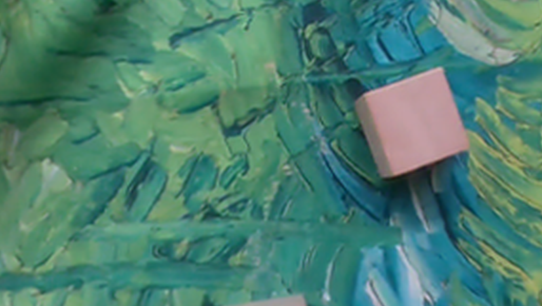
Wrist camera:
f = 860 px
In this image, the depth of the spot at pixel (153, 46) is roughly 12.7 in.
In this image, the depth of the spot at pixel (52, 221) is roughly 12.5 in.
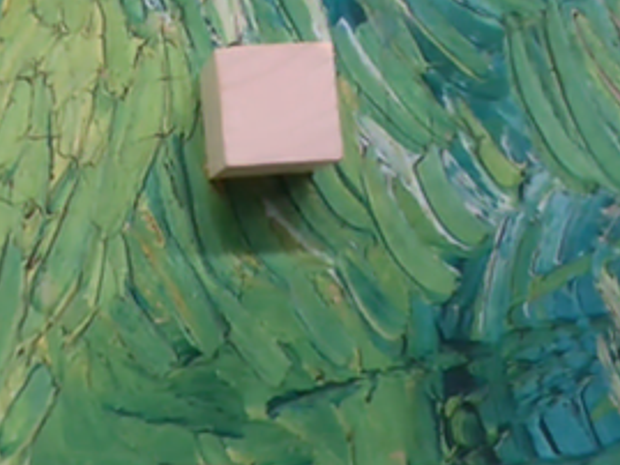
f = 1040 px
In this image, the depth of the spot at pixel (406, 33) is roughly 11.6 in.
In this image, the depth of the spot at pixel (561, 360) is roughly 11.9 in.
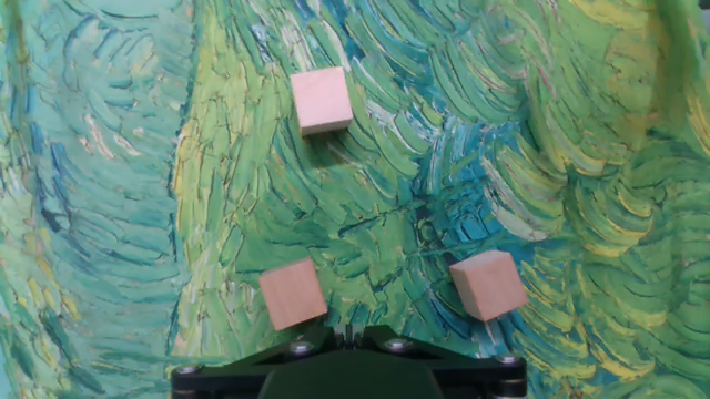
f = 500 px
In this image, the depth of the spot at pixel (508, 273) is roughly 11.3 in.
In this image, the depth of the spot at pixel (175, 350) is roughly 11.5 in.
